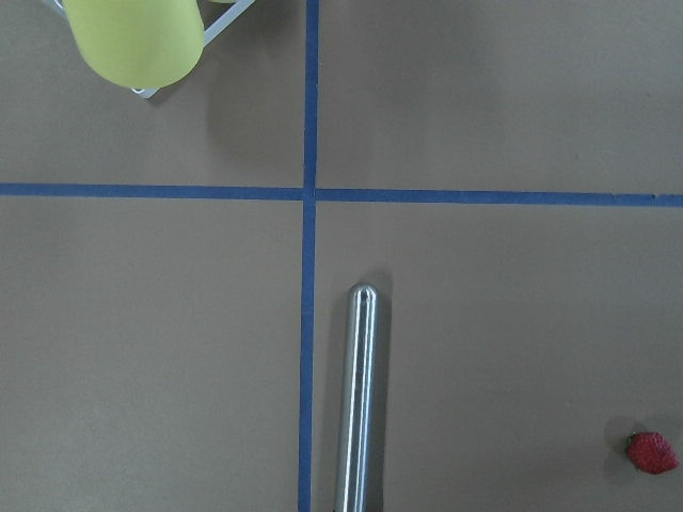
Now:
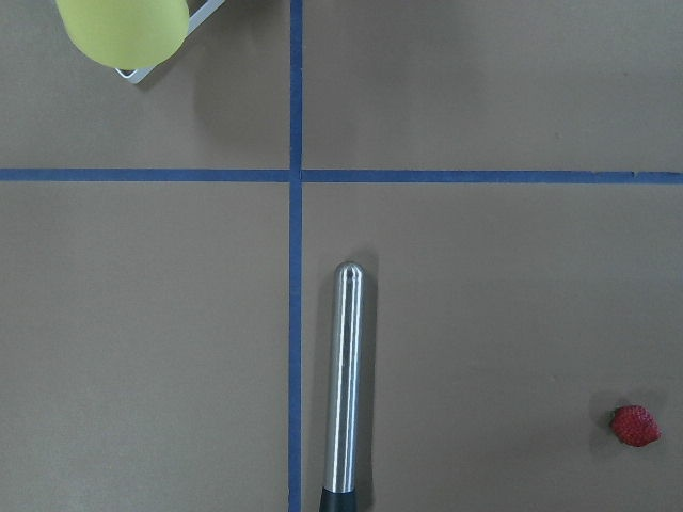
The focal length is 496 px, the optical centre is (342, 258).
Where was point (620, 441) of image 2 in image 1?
[636, 468]
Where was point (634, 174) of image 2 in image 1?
[655, 197]
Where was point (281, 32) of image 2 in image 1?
[296, 47]
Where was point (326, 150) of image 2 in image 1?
[340, 169]
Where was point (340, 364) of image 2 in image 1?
[353, 387]
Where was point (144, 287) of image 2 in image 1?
[154, 305]
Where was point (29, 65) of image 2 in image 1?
[39, 78]
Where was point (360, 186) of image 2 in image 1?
[374, 205]
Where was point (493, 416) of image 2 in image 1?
[507, 441]
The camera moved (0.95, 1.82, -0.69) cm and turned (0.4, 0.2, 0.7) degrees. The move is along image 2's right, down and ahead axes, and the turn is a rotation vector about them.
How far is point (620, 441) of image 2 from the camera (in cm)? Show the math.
Match in image 1: (636, 468)
Lens distortion: small
Corrected for the turn = (636, 468) rotated by (-0.4, -0.2, -0.7) degrees = (637, 468)
Disparity in y = 468 - 441 = 27 px
Pixels from centre = 468 - 258 = 210 px
Depth = (focal length * move down - pixels from centre * move ahead) / disparity = (496 * 1.82 - 210 * (-0.69)) / 27 = (902.72 - (-144.9)) / 27 = 1047.62 / 27 = 38.8 cm
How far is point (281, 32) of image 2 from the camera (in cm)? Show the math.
Match in image 1: (296, 47)
Lens distortion: small
Corrected for the turn = (296, 47) rotated by (-0.4, -0.2, -0.7) degrees = (292, 52)
Disparity in y = 52 - 32 = 20 px
Pixels from centre = 52 - 258 = -206 px
Depth = (focal length * move down - pixels from centre * move ahead) / disparity = (496 * 1.82 - (-206) * (-0.69)) / 20 = (902.72 - 142.14) / 20 = 760.58 / 20 = 38.0 cm
